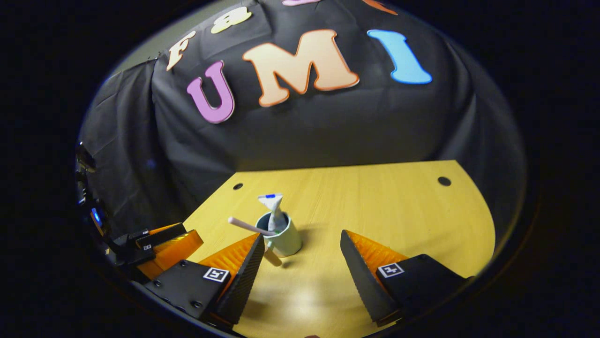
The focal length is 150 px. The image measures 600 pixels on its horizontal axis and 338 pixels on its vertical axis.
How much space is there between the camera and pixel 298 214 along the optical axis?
44.9 centimetres

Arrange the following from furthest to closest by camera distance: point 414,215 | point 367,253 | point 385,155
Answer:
point 385,155 > point 414,215 > point 367,253

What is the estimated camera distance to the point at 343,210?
414mm

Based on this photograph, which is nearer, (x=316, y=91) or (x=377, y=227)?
(x=377, y=227)

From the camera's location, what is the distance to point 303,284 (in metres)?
0.236

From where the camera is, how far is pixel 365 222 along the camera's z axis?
349mm

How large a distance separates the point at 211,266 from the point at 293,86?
550 mm

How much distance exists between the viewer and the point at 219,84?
1.459 feet

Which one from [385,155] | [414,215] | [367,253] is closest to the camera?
[367,253]

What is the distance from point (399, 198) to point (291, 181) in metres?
0.422

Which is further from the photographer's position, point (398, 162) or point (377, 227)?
point (398, 162)

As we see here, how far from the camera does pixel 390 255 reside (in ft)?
0.272

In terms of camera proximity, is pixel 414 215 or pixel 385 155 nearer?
pixel 414 215

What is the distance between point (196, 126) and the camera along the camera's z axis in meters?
0.538

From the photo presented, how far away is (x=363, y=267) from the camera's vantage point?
77 millimetres

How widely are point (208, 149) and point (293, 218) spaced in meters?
0.539

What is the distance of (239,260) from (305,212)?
0.373 metres

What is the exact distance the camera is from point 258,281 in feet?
0.832

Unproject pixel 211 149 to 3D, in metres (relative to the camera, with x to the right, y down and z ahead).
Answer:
(-0.428, -0.126, 0.618)

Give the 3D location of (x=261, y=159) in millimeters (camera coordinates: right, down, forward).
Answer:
(-182, -68, 672)

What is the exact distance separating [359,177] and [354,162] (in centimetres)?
7.3

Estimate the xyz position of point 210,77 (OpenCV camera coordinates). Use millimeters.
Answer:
(-391, -465, 429)

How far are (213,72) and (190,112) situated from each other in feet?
0.757
